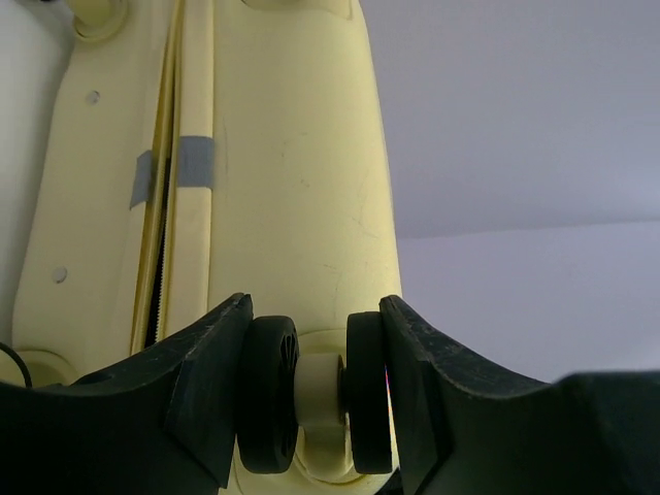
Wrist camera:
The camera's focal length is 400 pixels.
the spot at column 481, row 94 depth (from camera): 60.4cm.
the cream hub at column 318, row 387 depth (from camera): 13.7cm.
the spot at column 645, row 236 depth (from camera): 93.8cm.
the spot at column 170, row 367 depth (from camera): 7.8cm.
